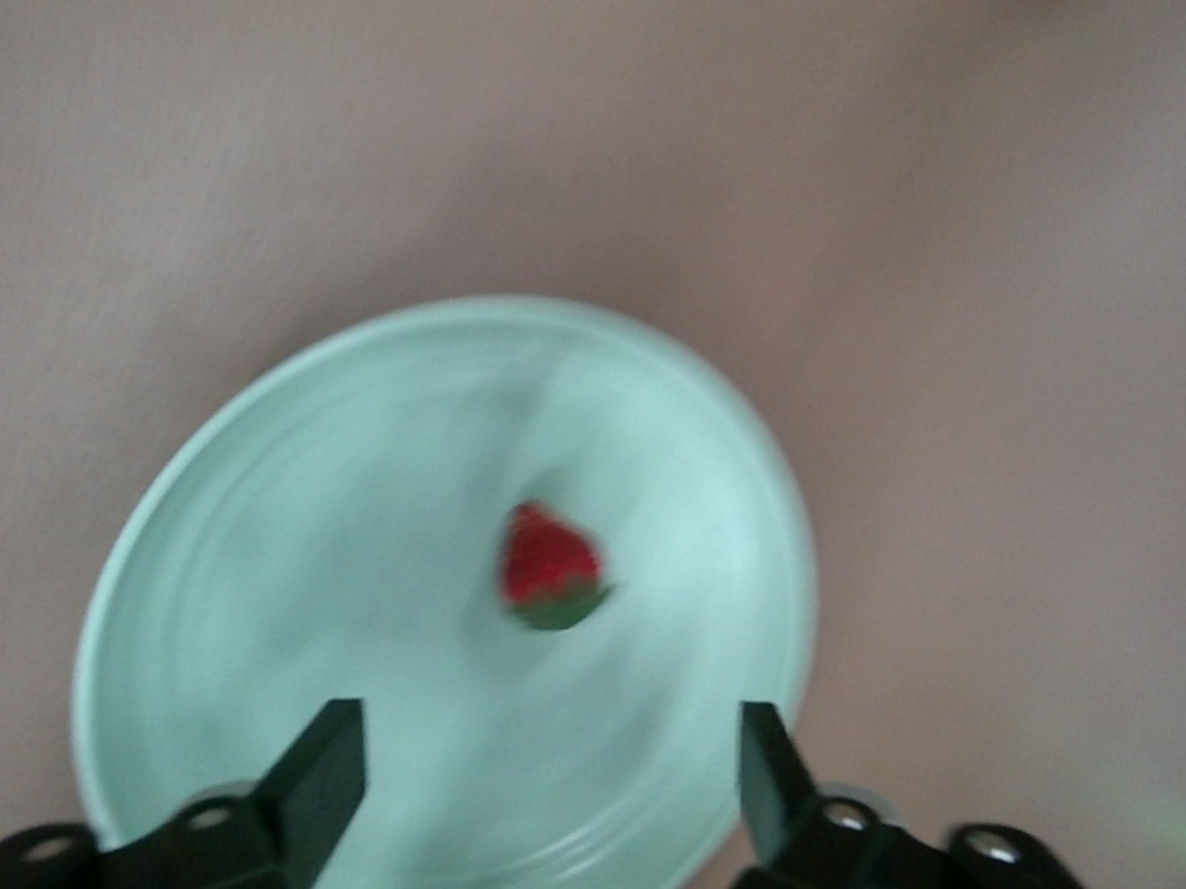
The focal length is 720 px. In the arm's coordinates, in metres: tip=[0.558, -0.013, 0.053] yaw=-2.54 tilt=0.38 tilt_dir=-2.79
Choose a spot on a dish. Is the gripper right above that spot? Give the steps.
Dish: pixel (278, 502)
Spot straight below the gripper: (495, 626)
Gap right in the picture: about -0.057 m
Gap up in the picture: about 0.045 m
Picture right, in the arm's axes = (cos(yaw), sin(yaw)) = (cos(-2.54), sin(-2.54)) = (-0.824, -0.566)
Picture up, in the arm's axes = (-sin(yaw), cos(yaw)) = (0.566, -0.824)
Move = gap right * picture right + gap up * picture up = -0.057 * (-0.824, -0.566) + 0.045 * (0.566, -0.824) = (0.072, -0.005) m
New position = tip + move = (0.558, -0.013) + (0.072, -0.005) = (0.630, -0.018) m
Length of the move = sqrt(0.072^2 + (-0.005)^2) = 0.072 m
Lined up (within 0.02 m)? 0.072 >= 0.02, so no
